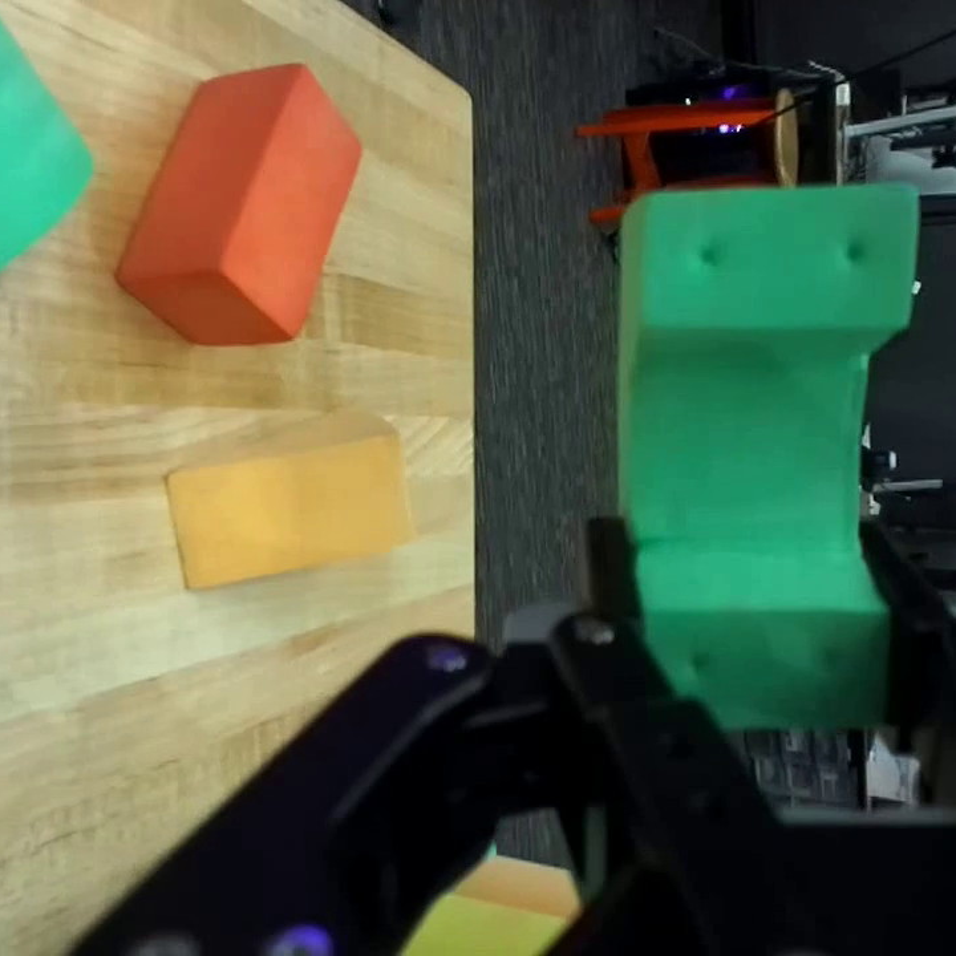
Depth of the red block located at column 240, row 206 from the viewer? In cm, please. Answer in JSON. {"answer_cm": 25.8}
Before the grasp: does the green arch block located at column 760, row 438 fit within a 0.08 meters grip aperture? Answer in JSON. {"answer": true}
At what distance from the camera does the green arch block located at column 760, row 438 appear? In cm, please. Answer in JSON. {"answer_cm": 15.1}
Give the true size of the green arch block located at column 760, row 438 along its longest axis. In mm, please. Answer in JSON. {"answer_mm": 79}
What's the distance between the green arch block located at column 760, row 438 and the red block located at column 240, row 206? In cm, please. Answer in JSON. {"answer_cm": 17.0}
